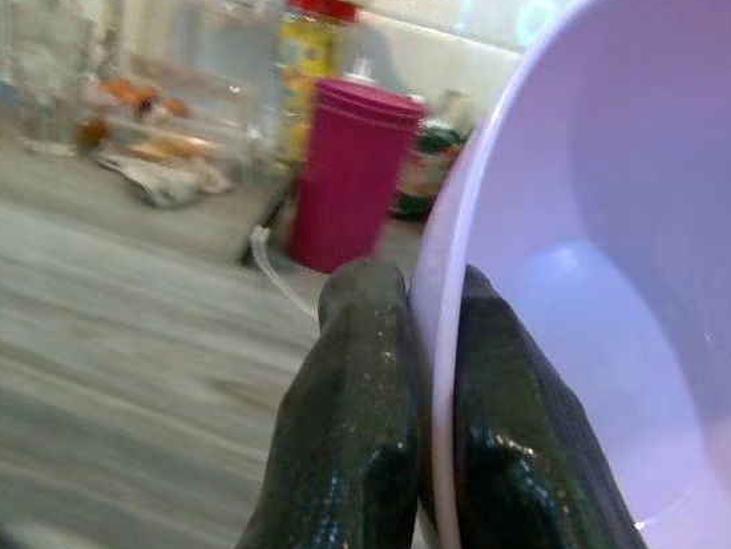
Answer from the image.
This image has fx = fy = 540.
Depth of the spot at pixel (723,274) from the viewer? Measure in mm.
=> About 144 mm.
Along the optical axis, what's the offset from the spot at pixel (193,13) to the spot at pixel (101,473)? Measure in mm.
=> About -562 mm.
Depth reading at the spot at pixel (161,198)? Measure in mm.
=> About 510 mm.
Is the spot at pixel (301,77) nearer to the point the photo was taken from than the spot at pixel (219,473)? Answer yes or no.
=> No.
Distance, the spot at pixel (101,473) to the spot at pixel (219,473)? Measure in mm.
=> About 49 mm.
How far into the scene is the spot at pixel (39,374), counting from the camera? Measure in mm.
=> About 271 mm.
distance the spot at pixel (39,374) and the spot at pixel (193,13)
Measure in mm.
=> About 692 mm.
